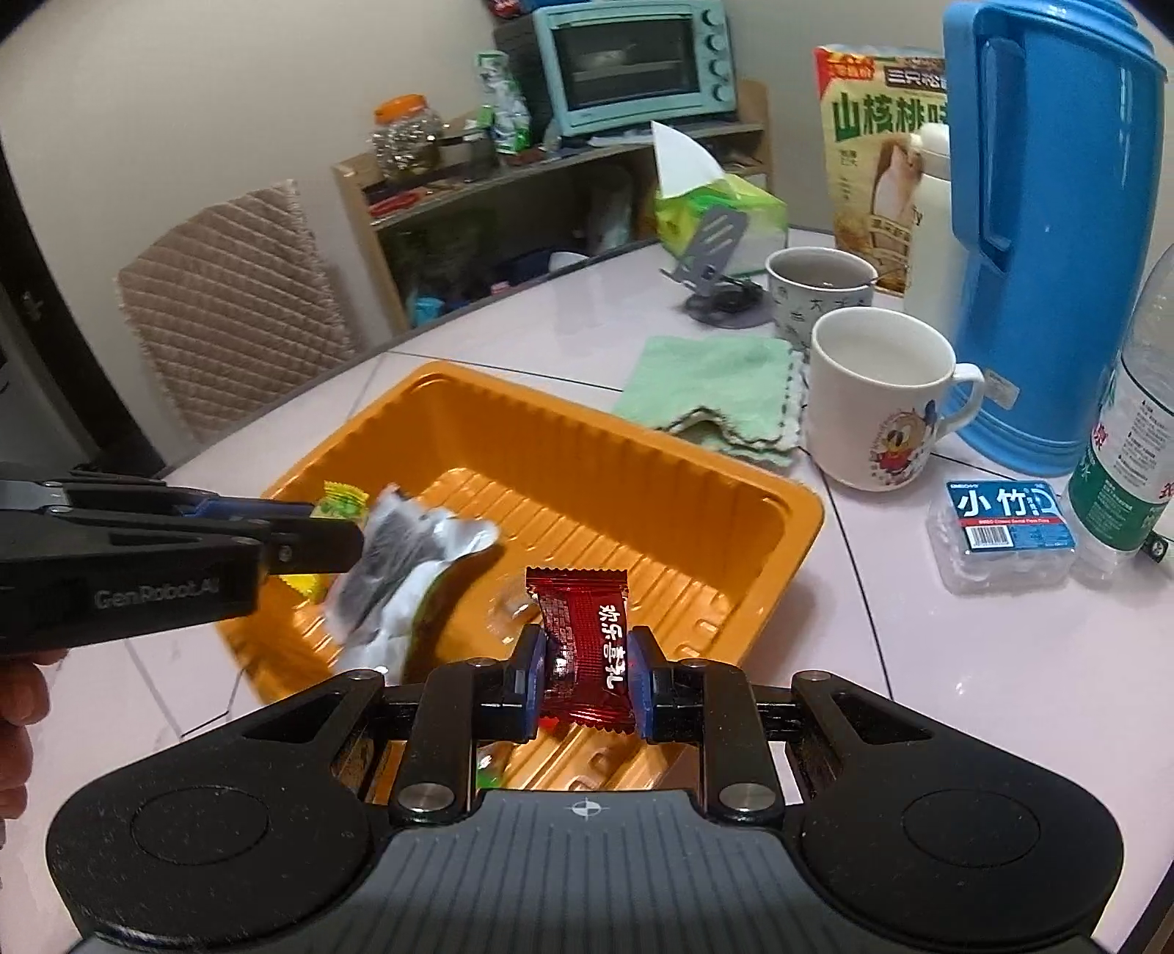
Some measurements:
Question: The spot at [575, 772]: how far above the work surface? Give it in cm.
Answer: 0.0

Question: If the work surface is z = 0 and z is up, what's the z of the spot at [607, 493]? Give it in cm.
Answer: 3.2

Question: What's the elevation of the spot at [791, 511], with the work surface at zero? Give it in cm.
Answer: 6.8

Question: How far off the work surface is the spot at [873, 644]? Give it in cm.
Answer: 0.0

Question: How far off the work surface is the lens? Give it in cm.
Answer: 23.9

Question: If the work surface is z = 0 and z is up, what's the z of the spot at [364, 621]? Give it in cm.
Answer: 2.3

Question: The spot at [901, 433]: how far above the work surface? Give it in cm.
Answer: 5.7

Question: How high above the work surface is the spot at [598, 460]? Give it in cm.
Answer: 4.9

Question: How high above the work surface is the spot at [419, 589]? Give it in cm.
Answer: 2.9

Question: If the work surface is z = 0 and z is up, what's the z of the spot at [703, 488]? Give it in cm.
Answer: 5.7

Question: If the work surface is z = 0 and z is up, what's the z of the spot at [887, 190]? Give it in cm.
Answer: 11.2

